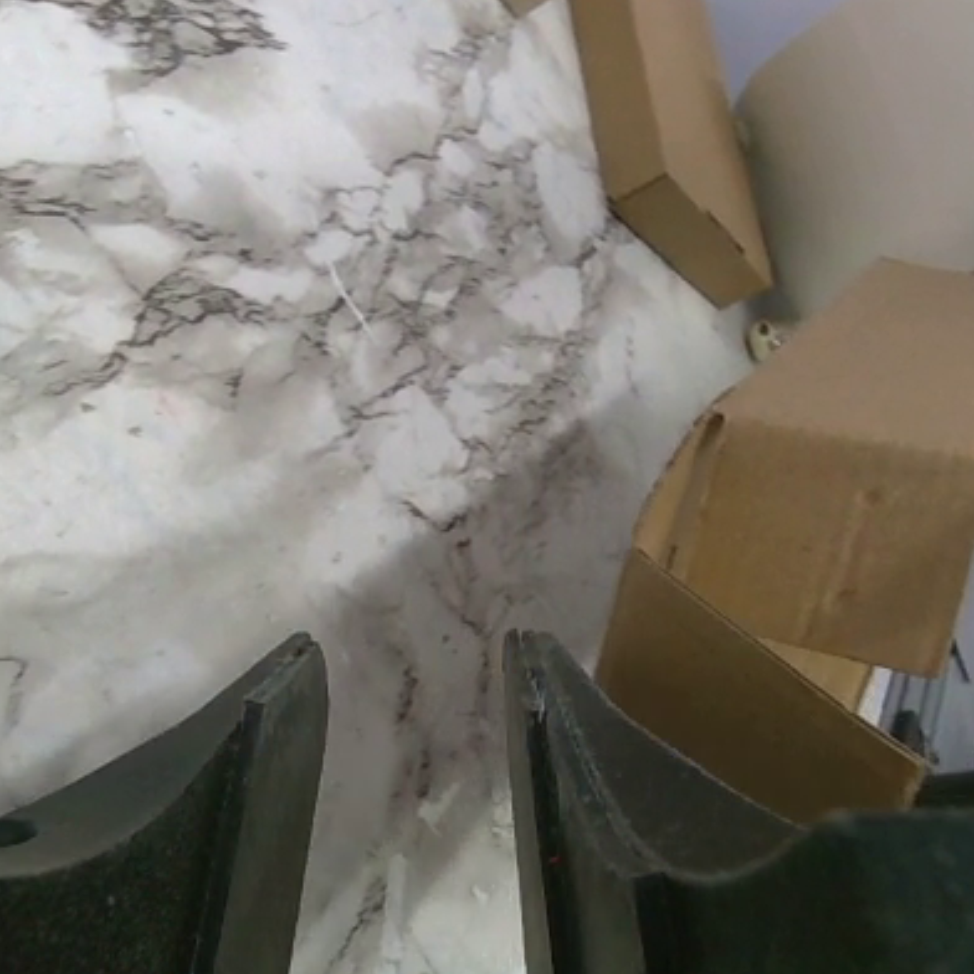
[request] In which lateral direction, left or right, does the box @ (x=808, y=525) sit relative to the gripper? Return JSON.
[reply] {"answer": "right"}
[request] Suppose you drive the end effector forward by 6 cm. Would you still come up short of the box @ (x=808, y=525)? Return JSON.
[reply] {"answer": false}
